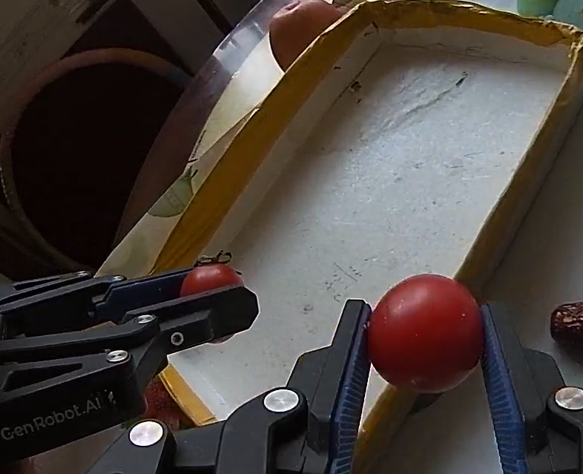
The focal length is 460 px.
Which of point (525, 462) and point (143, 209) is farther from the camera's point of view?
point (143, 209)

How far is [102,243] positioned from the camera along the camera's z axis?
1572 mm

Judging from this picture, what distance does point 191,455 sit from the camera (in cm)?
8.1

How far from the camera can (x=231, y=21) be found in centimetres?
116.9

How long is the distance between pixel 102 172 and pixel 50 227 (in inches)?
11.97

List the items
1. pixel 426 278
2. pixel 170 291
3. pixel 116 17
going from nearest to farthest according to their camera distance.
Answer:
pixel 426 278 < pixel 170 291 < pixel 116 17

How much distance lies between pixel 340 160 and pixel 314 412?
242 millimetres

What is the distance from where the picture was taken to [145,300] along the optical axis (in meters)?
0.198

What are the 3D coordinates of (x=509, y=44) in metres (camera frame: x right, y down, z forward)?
(0.136, -0.125, 0.251)

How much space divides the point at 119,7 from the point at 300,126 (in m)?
1.074

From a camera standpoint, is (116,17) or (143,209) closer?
(143,209)

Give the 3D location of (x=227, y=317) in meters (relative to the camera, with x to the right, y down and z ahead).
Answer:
(-0.027, 0.032, 0.182)

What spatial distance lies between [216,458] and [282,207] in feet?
0.820

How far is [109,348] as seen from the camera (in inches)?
5.45

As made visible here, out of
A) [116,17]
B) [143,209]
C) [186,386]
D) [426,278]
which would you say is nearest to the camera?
[426,278]

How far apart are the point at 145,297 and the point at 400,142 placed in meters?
0.185

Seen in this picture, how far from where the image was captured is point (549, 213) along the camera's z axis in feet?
0.674

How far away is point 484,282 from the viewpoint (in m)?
0.201

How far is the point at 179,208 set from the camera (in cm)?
36.2

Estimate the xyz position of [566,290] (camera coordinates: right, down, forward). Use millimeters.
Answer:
(125, 27, 183)

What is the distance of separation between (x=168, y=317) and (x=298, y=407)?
97 mm

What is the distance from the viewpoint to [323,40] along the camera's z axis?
0.316 metres

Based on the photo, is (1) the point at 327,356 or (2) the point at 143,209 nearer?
(1) the point at 327,356
